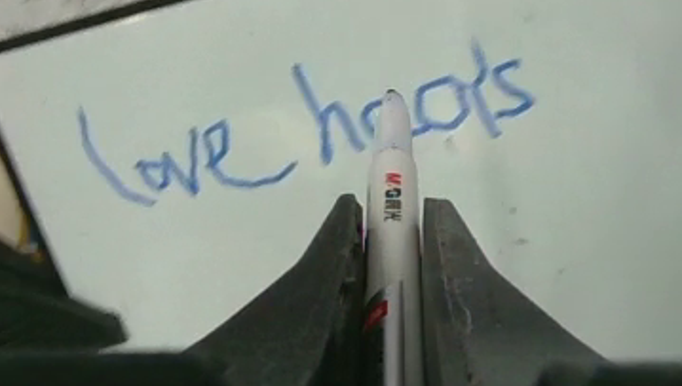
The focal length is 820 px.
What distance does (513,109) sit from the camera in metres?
0.303

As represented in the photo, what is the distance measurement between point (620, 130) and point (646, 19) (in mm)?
42

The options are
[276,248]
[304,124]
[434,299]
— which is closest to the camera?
[434,299]

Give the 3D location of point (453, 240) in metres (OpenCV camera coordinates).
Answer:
(0.016, 0.007, 0.118)

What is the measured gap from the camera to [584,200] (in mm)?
310

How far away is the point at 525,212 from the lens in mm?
318

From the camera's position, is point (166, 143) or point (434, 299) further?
point (166, 143)

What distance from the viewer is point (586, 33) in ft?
0.938

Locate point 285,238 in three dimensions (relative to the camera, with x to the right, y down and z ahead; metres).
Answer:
(-0.022, 0.018, 0.346)

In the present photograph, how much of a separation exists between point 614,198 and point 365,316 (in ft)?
0.710

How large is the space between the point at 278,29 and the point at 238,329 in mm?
236

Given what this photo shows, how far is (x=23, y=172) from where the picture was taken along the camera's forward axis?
1.188 feet

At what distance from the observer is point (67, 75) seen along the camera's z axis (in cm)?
34.0

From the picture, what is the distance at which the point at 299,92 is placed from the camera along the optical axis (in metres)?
0.320

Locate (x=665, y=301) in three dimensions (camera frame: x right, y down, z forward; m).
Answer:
(0.128, 0.043, 0.320)

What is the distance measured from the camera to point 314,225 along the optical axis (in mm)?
340

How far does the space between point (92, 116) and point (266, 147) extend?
0.075 m

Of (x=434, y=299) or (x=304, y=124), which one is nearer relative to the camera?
(x=434, y=299)

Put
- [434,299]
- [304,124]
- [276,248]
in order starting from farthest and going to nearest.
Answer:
[276,248]
[304,124]
[434,299]

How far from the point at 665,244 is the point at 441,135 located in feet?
0.315

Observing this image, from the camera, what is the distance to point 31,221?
1.218 ft

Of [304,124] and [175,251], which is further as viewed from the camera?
[175,251]
